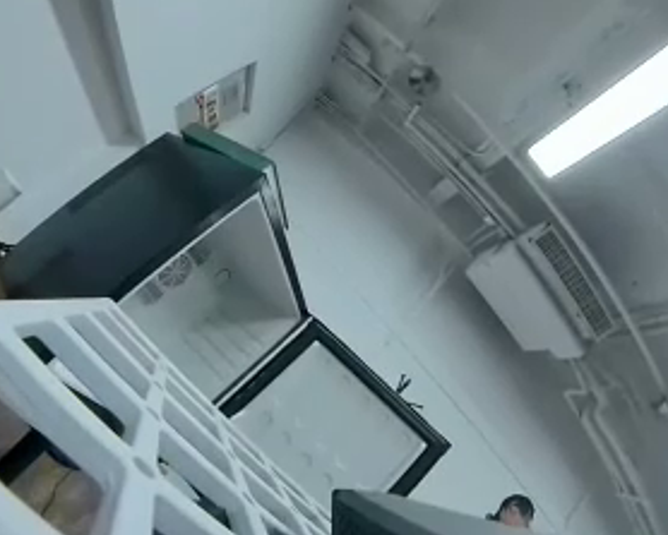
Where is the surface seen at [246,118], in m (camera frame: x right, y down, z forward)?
(-0.538, -0.970, 2.247)

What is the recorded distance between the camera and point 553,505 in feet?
8.309

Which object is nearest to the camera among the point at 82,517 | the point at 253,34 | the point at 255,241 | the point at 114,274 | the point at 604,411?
the point at 114,274

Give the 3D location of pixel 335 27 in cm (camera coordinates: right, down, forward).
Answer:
(4.3, -154.1, 217.8)

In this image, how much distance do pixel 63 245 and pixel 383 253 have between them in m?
2.385

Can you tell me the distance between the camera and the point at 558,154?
5.556 feet

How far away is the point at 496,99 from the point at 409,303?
57.56 inches

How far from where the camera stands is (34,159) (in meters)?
1.170

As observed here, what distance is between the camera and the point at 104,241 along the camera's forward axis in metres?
0.497

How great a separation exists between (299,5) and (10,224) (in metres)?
1.775

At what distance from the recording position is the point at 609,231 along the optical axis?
6.636 feet

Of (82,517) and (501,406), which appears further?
(501,406)

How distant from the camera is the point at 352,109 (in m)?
2.783

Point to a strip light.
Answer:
[640, 87]

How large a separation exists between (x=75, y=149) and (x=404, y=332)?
2300 mm

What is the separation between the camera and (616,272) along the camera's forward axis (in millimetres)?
2115

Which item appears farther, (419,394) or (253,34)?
(419,394)

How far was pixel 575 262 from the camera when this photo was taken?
2144 mm
